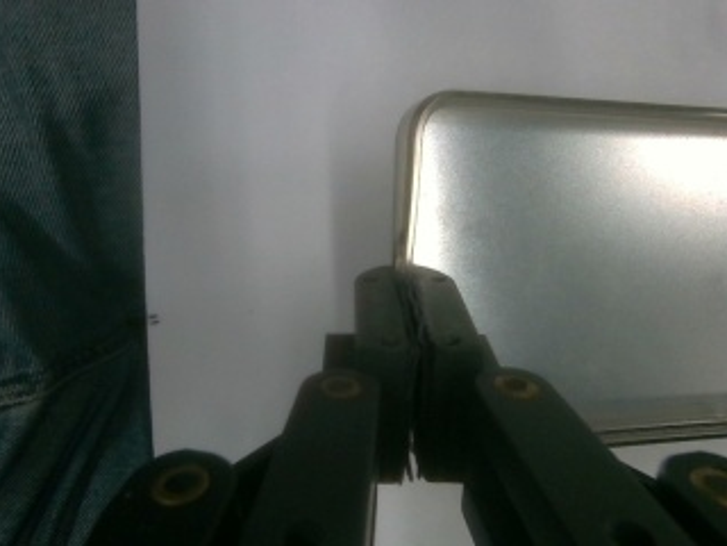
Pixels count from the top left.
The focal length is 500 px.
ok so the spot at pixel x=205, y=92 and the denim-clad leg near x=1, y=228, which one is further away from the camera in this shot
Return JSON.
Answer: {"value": "denim-clad leg near x=1, y=228"}
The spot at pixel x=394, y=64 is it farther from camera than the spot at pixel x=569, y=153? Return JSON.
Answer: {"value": true}
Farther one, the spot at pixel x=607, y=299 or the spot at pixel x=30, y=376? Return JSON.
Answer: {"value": "spot at pixel x=30, y=376"}
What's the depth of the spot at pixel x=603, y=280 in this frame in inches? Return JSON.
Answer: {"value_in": 4.7}
